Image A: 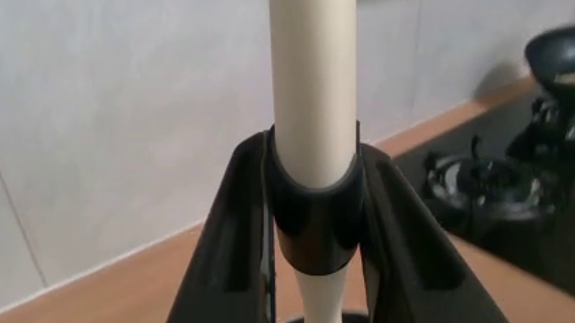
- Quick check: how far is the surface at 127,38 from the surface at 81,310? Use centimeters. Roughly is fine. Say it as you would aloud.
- thirty-six centimetres
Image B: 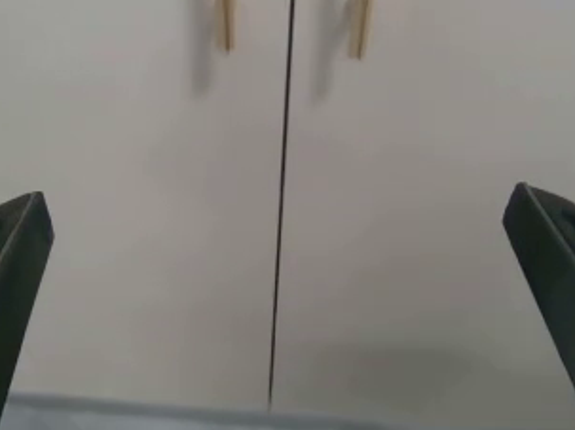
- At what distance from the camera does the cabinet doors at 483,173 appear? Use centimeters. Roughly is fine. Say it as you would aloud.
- forty-seven centimetres
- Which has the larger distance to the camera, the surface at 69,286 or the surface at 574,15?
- the surface at 69,286
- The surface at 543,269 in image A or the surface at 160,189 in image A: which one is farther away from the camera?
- the surface at 160,189 in image A
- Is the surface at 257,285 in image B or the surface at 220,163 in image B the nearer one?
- the surface at 220,163 in image B
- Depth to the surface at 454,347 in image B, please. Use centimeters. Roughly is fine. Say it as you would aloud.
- sixty-two centimetres
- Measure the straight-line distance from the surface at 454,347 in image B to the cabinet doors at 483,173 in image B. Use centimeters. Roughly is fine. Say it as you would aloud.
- twenty-two centimetres
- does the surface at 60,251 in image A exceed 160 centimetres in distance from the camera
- no
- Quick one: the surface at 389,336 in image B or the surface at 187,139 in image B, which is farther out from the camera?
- the surface at 389,336 in image B
